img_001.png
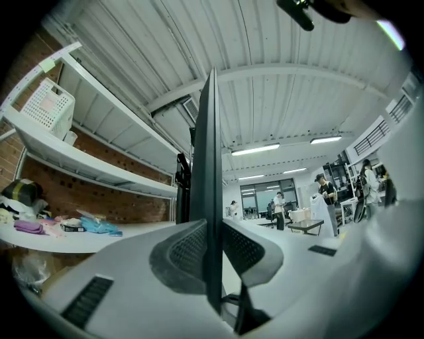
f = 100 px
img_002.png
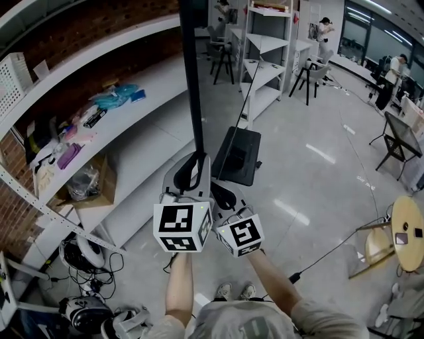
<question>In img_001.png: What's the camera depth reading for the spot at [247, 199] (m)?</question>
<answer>Roughly 5.03 meters</answer>
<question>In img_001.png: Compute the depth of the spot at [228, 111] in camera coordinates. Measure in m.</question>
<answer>Roughly 1.72 meters</answer>
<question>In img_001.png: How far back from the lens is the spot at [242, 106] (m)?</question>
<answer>Roughly 1.60 meters</answer>
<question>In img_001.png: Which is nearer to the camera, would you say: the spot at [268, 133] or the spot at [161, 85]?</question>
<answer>The spot at [161, 85]</answer>
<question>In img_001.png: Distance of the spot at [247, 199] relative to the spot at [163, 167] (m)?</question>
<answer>Roughly 4.73 meters</answer>
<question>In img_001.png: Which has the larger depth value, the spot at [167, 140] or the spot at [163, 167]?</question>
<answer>The spot at [167, 140]</answer>
